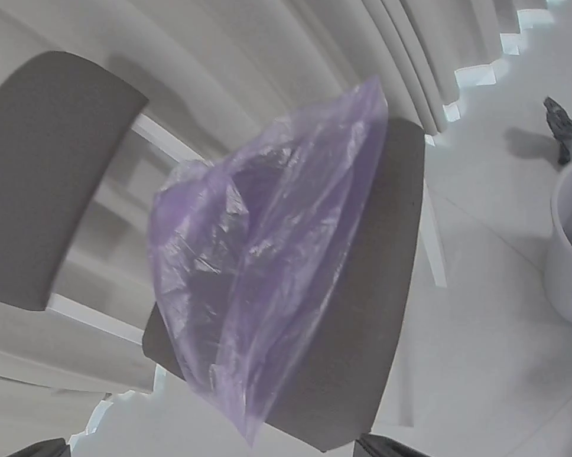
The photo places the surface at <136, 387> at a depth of 85.2 centimetres.
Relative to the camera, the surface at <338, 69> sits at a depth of 74.0 centimetres.
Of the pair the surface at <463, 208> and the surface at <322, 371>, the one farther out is the surface at <463, 208>.
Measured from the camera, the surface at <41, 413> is 81.0 centimetres away.
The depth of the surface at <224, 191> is 37.7 centimetres.
